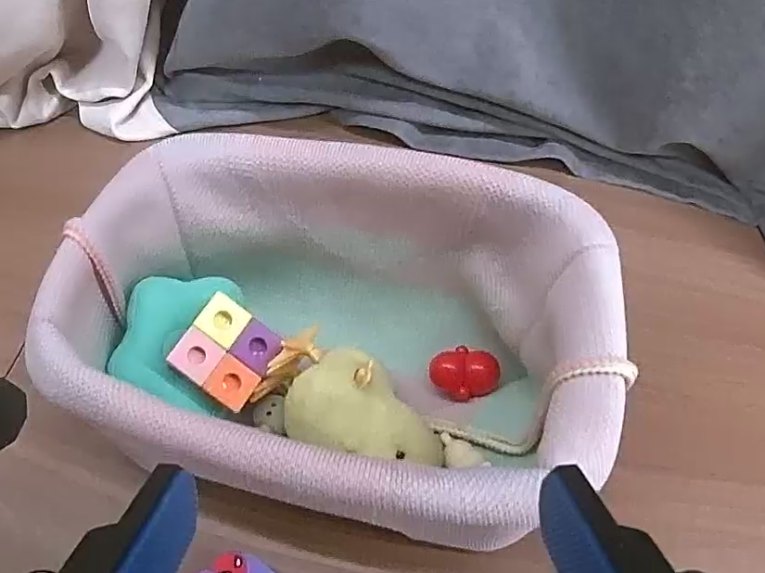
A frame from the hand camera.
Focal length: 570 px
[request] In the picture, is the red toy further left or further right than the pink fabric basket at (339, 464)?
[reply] Right
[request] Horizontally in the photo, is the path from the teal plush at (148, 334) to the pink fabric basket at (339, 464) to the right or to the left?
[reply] Right
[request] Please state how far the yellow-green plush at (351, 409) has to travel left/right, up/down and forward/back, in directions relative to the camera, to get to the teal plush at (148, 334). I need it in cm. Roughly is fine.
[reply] Left: 9 centimeters / up: 3 centimeters / forward: 2 centimeters
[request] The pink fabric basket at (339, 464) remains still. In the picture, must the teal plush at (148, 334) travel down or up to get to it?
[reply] Down
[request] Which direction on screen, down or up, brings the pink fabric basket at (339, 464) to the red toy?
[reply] Up
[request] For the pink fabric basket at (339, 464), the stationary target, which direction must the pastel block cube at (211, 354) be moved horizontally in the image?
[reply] Right
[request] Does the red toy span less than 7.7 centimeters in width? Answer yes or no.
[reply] Yes
